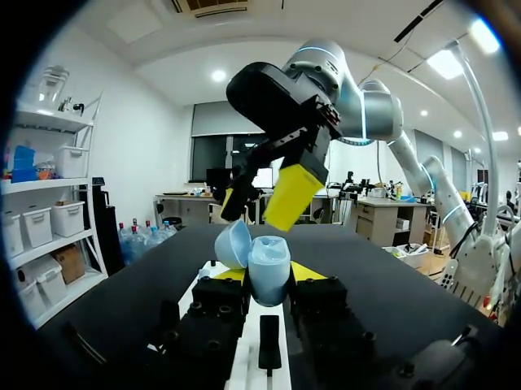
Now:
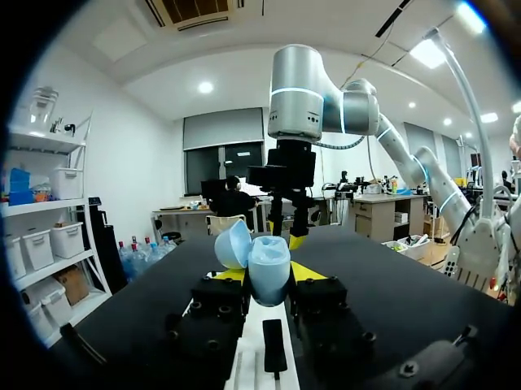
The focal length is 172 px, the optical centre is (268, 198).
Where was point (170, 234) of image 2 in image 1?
[171, 219]
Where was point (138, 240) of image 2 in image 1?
[139, 222]
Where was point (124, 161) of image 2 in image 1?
[131, 143]
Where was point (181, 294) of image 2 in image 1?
[177, 282]
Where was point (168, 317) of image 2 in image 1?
[163, 303]
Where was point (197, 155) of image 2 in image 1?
[205, 142]
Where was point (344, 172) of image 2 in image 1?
[350, 173]
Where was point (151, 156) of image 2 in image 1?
[159, 140]
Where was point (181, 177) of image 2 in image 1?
[186, 163]
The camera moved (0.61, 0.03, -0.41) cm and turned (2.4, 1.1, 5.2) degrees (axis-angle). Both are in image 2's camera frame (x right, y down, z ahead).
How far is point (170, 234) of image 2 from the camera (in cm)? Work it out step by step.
Match in image 1: (171, 219)
Lens distortion: too large to triangulate
Depth ~ 209.8 cm
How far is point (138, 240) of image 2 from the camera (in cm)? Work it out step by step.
Match in image 1: (139, 222)
Lens distortion: too large to triangulate
Depth ~ 180.4 cm
